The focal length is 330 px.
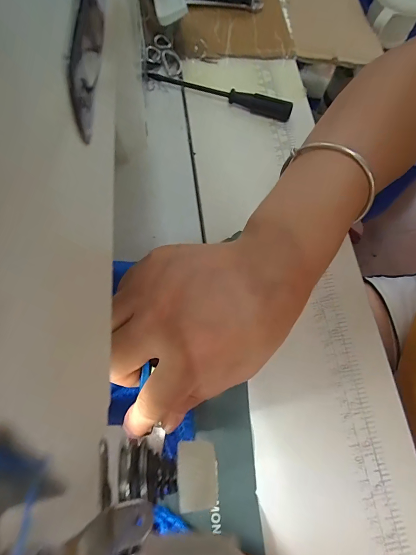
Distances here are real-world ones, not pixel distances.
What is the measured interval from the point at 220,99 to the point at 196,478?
1.049 feet

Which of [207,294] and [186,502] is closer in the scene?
[207,294]

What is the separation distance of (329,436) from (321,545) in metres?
0.061

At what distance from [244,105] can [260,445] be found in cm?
29.2

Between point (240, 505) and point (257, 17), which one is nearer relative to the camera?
point (240, 505)

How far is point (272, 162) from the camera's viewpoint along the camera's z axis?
0.308 meters

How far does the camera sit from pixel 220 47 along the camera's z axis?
0.337m

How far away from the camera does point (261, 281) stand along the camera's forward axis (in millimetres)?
163

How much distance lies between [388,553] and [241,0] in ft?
1.611

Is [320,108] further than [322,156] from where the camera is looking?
Yes

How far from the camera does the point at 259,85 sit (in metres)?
0.337

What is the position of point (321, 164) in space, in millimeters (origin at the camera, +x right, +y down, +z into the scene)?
(70, -70, 206)

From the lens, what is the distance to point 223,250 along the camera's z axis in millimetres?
179

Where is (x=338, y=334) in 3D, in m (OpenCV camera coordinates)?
(0.099, 0.043, 0.251)

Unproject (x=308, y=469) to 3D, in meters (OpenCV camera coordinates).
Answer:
(0.066, 0.126, 0.217)

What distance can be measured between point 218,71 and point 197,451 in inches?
13.44

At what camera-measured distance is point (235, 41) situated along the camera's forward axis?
347mm

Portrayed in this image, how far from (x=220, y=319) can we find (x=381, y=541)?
0.608 ft

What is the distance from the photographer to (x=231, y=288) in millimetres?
159

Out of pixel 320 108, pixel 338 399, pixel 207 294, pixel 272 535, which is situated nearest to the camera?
pixel 207 294

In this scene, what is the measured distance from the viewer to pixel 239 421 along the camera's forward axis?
0.732 feet

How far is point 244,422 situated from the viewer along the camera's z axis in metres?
0.224

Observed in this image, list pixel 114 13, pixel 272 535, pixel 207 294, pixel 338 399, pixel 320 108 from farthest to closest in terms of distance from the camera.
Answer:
1. pixel 320 108
2. pixel 114 13
3. pixel 338 399
4. pixel 272 535
5. pixel 207 294
